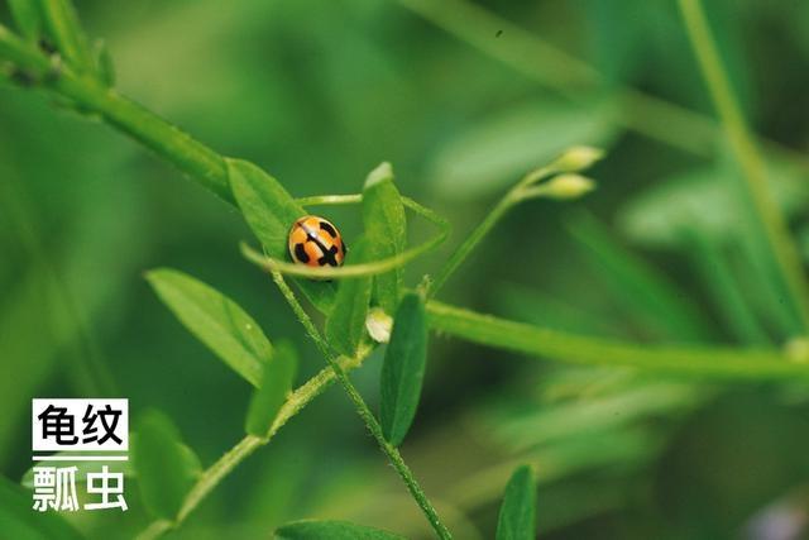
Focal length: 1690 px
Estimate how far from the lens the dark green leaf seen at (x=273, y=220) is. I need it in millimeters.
107 mm.
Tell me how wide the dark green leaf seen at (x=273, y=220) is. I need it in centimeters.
0.3 cm.
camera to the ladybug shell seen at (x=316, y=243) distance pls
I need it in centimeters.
11.1 cm.
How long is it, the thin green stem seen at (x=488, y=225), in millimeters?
11 mm.
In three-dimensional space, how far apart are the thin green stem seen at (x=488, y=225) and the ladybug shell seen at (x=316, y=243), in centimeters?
1.3 cm.
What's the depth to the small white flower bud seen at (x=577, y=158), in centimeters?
10.9 cm.
